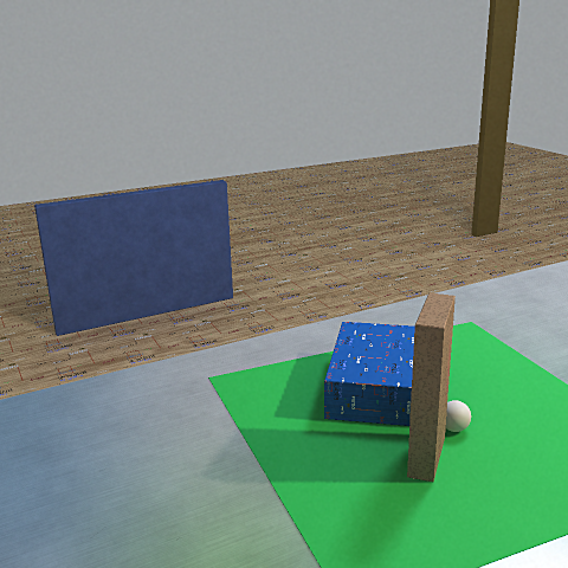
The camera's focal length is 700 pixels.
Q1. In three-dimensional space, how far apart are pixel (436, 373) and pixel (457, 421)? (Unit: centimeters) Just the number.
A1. 12.6

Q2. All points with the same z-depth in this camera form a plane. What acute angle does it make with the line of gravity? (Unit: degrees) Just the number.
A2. 22

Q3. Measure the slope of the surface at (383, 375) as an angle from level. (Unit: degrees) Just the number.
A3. 0

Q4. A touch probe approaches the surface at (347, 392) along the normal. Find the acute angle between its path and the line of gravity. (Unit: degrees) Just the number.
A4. 90

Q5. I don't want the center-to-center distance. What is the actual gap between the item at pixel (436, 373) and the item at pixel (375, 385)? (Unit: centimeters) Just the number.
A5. 1.3

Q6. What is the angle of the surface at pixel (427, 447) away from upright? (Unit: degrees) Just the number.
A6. 0

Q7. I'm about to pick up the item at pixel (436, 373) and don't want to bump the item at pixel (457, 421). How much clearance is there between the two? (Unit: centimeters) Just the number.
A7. 0.6

